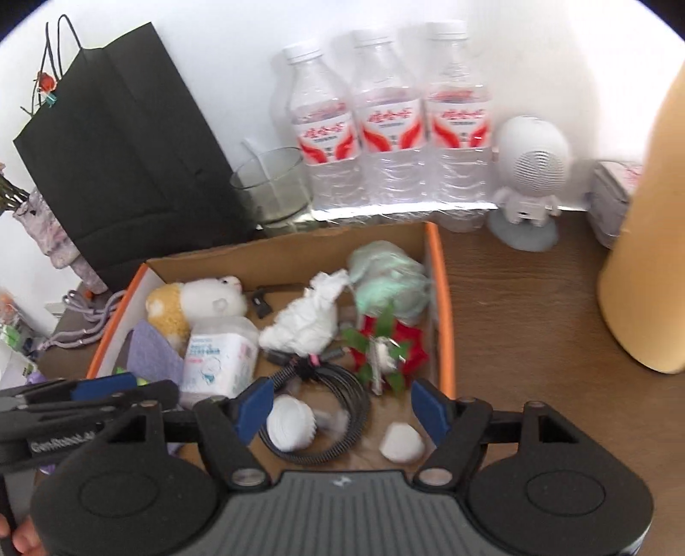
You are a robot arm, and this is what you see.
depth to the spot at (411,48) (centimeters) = 20.3
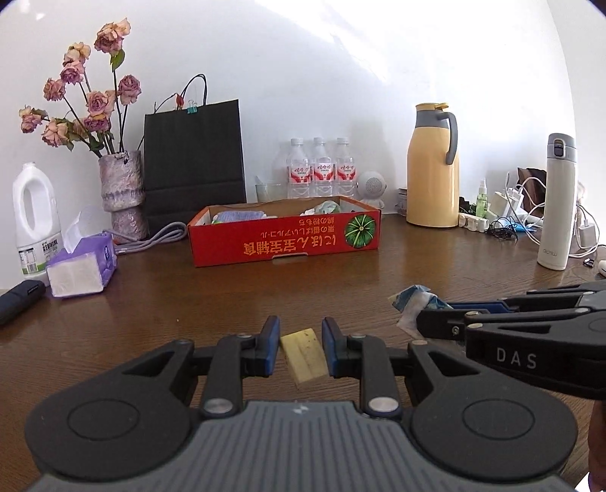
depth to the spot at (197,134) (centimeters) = 59.5
